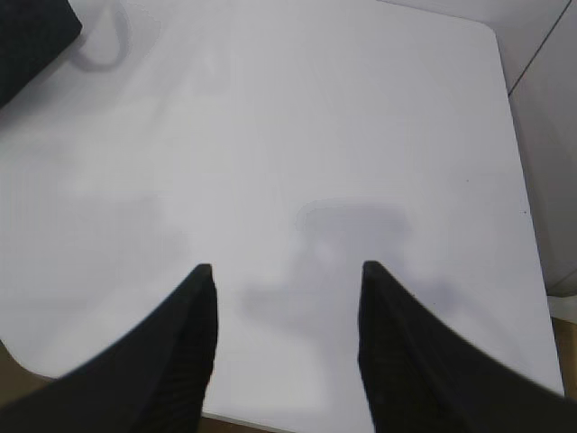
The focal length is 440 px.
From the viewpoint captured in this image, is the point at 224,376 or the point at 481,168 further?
the point at 481,168

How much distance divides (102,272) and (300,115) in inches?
10.39

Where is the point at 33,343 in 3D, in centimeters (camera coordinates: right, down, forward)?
(-18.8, 10.5, 32.7)

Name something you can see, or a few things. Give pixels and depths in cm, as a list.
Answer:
- lunch bag (32, 36): 45.7 cm

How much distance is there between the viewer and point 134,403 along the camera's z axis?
0.061 metres

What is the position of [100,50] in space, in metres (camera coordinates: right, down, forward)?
(-0.223, -0.176, 0.523)

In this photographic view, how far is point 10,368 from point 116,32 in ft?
1.311

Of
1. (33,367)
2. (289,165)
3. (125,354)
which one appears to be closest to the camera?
(125,354)

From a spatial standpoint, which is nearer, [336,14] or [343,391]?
[343,391]

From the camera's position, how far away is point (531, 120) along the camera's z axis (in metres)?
0.630

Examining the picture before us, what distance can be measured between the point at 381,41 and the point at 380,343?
0.570 meters

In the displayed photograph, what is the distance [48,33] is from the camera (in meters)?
0.480

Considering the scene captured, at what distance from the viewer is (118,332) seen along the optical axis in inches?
13.34

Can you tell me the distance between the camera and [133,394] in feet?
0.209

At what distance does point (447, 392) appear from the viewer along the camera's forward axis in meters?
0.064

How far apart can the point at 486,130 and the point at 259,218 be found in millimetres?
297

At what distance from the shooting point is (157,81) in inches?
19.82

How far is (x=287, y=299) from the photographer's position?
1.212 feet
